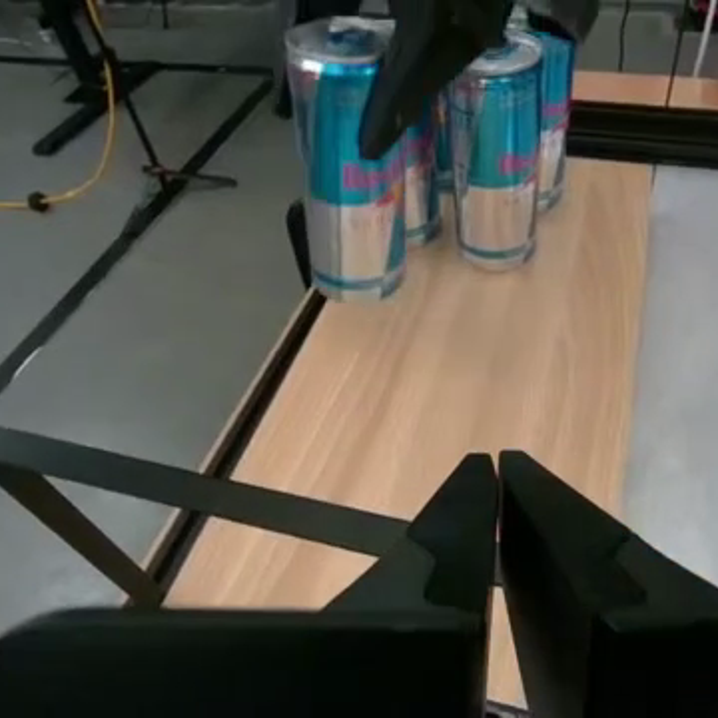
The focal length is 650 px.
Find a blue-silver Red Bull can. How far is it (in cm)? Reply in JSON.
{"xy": [495, 86], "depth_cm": 33.1}
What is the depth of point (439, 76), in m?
0.281
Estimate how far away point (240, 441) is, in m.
0.381
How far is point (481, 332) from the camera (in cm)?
38.6
